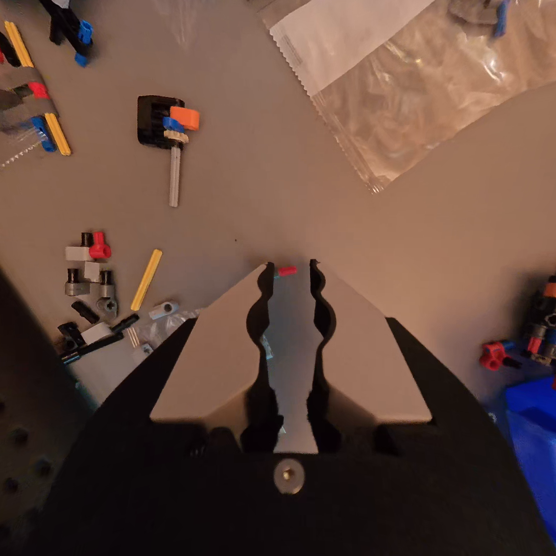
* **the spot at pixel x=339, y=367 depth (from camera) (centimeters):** 7.4
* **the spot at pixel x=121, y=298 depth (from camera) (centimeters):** 17.0
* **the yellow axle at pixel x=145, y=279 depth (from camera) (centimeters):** 16.4
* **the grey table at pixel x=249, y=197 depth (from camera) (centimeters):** 16.3
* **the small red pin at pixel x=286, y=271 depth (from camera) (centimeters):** 15.9
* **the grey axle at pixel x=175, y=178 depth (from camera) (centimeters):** 15.9
